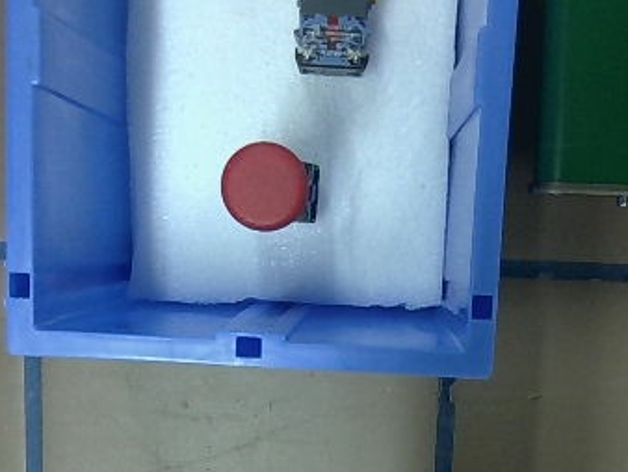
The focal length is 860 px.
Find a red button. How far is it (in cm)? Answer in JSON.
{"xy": [266, 186], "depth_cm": 37.2}
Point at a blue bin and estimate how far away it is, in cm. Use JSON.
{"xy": [60, 132], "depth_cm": 37.0}
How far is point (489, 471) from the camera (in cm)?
50.3
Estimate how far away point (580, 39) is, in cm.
40.0
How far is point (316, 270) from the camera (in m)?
0.46
